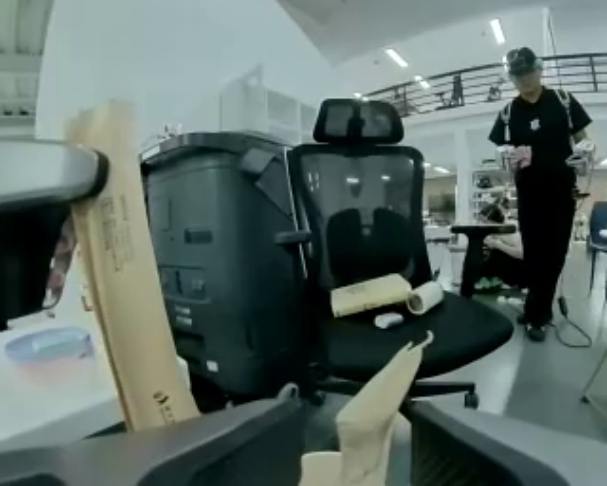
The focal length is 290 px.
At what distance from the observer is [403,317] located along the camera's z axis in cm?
72.9

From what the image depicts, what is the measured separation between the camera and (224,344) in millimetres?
938

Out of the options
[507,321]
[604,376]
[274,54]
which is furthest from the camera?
[274,54]

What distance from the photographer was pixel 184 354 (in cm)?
104.7

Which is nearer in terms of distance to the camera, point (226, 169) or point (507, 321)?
point (507, 321)

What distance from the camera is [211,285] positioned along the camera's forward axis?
92.6 cm

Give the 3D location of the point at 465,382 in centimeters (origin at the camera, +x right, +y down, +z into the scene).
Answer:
(57.9, 51.0, 85.4)

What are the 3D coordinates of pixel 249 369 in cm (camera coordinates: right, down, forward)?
(-19.5, 42.8, 93.0)

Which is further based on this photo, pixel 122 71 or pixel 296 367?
pixel 122 71

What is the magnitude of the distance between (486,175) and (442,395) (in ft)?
17.036

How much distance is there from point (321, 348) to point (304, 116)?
2.555 meters

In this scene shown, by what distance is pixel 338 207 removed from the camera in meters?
1.015

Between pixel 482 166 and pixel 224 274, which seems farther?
pixel 482 166

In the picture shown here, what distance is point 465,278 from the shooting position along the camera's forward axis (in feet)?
2.708

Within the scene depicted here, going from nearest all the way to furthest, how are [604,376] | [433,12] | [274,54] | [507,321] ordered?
1. [507,321]
2. [604,376]
3. [274,54]
4. [433,12]

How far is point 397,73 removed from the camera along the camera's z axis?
6.054m

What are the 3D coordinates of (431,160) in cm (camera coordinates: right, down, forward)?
(261.4, -177.4, 546.6)

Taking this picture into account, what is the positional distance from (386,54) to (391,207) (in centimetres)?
684.1

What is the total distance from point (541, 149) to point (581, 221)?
439.3 centimetres

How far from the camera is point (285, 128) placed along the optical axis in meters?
2.504

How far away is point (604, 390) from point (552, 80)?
5.531 m

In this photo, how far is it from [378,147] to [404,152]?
10.9cm

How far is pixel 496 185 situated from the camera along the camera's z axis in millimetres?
4619
